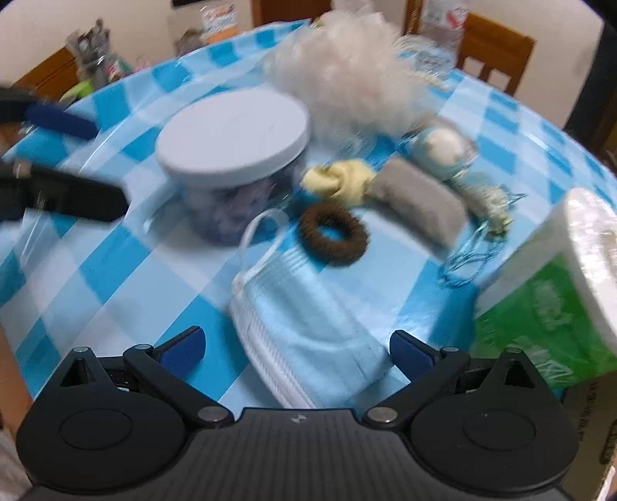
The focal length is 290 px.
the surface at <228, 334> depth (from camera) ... 167 millimeters
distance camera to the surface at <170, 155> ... 147 millimeters
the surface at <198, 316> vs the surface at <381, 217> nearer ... the surface at <198, 316>
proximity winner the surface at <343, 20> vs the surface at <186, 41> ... the surface at <343, 20>
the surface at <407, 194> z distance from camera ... 195 millimeters
